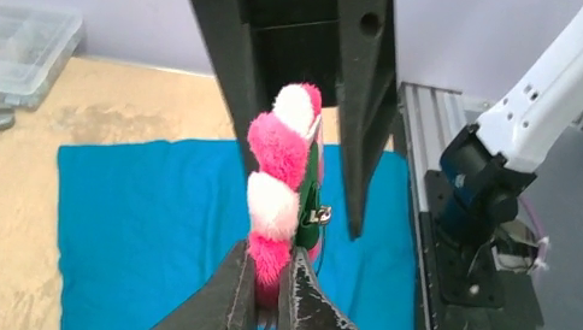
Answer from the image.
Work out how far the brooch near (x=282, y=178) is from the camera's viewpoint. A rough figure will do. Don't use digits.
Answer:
one hundred twenty-nine millimetres
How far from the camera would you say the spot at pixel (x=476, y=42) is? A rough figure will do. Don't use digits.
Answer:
seven hundred seventy-five millimetres
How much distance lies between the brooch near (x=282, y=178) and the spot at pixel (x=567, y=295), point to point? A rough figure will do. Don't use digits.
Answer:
five hundred seventy-seven millimetres
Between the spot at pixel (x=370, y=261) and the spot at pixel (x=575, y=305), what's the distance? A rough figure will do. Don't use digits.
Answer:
two hundred thirty-seven millimetres
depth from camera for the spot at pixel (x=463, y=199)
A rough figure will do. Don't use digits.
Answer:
five hundred fifty-two millimetres
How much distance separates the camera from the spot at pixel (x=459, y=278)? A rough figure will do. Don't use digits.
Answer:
five hundred seventy-seven millimetres
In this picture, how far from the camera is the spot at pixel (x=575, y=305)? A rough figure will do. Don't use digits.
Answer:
five hundred seventy-nine millimetres
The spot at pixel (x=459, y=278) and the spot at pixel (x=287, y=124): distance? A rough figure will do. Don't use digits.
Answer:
five hundred five millimetres
